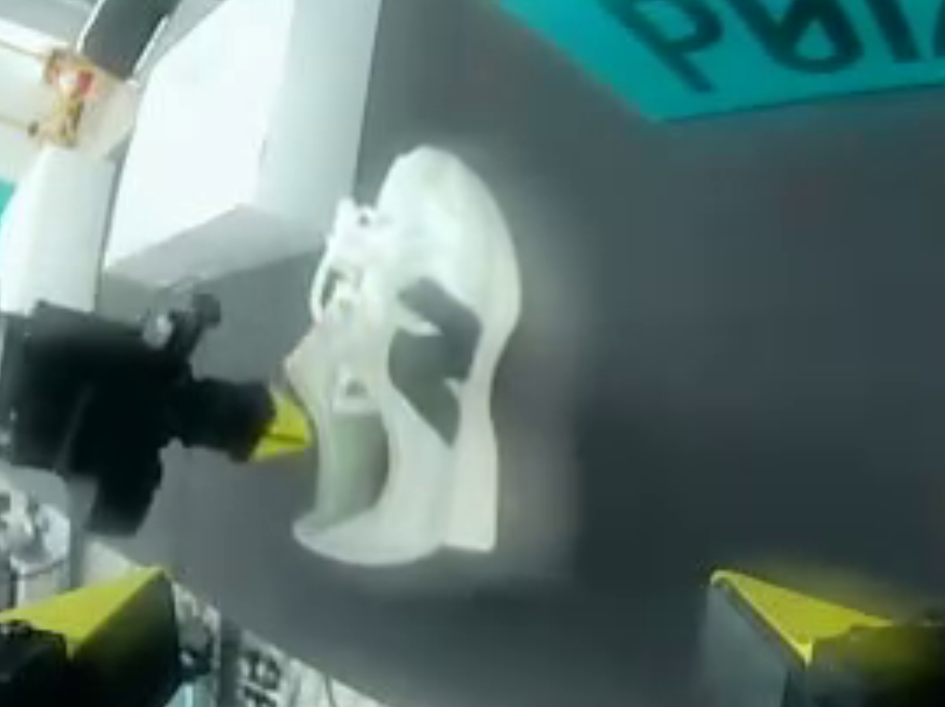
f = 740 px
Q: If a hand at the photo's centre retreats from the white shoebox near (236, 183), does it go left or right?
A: Right.
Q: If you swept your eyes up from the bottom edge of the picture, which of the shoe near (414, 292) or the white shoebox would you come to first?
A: The shoe.
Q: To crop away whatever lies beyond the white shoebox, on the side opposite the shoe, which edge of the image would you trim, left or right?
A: Left.
